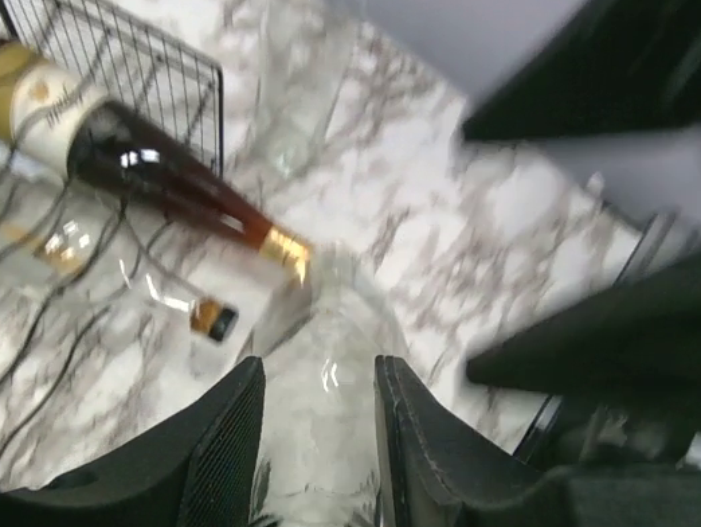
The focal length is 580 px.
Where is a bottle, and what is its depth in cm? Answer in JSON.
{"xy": [27, 227], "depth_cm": 45.1}
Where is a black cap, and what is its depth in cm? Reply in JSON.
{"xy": [222, 328], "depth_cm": 40.7}
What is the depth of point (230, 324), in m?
0.412
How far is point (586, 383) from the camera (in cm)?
11.7
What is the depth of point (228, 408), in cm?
10.6
